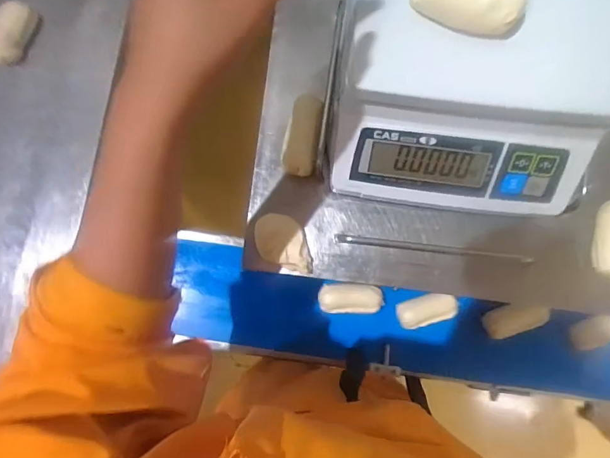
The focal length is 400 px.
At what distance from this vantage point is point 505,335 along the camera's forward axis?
612 mm

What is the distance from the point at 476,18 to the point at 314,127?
162 millimetres

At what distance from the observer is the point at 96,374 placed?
0.243 metres

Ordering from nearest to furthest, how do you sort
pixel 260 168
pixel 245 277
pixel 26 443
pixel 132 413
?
pixel 26 443
pixel 132 413
pixel 260 168
pixel 245 277

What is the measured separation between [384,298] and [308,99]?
342 millimetres

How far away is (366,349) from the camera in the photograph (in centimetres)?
62.1

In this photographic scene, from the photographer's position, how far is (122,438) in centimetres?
23.5

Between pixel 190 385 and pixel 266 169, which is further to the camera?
pixel 266 169

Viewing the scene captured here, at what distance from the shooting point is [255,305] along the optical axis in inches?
23.34

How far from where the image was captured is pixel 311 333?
62.9cm

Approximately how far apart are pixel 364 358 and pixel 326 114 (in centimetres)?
39.3

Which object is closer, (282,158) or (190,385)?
(190,385)

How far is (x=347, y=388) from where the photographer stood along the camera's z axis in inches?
23.92

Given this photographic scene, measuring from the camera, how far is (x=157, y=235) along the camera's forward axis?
0.810 ft

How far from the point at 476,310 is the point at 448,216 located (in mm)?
237

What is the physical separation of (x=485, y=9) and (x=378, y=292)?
39.7cm

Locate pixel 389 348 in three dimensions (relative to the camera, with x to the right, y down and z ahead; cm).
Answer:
(13.2, 18.8, 62.0)

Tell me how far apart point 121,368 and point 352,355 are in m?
0.428

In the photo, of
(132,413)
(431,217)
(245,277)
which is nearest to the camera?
(132,413)

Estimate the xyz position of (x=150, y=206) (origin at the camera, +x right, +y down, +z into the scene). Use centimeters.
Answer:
(-8.9, -1.3, 23.3)

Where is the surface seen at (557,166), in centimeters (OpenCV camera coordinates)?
(24.0, -5.9, 38.3)

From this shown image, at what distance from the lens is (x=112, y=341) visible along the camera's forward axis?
0.252 metres

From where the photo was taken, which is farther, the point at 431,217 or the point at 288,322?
the point at 288,322
